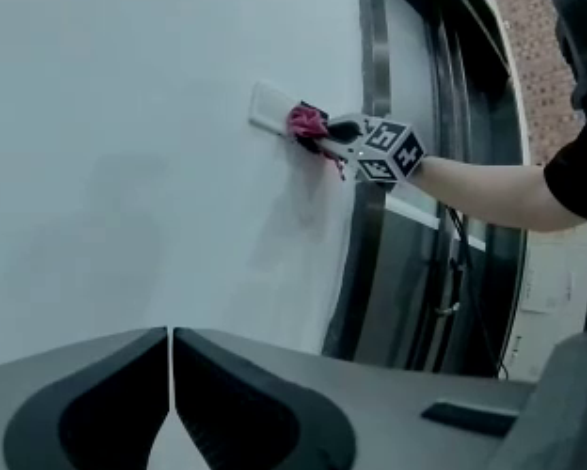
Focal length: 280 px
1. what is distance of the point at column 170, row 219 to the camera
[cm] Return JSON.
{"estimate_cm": 40.2}
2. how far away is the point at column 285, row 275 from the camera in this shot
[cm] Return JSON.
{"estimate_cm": 55.7}
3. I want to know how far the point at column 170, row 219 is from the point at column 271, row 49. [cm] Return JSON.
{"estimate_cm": 39.2}
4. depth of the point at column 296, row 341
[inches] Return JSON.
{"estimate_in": 23.4}
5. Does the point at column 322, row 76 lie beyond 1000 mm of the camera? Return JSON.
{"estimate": false}
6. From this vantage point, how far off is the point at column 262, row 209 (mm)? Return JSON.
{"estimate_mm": 511}
